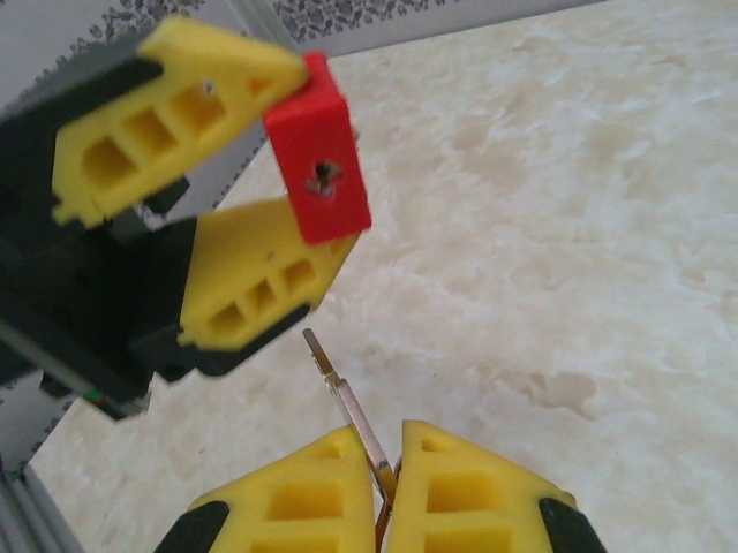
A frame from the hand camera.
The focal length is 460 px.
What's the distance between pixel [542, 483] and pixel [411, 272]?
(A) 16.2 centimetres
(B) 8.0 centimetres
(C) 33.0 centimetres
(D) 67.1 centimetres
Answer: C
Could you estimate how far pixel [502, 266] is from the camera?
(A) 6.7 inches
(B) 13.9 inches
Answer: B
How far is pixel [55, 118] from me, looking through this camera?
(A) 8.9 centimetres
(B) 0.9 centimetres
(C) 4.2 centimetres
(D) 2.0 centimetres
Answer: A
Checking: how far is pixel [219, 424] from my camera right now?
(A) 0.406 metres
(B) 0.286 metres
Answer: A
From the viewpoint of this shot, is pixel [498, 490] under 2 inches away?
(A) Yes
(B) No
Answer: B
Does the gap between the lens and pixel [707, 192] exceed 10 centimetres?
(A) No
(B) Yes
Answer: B
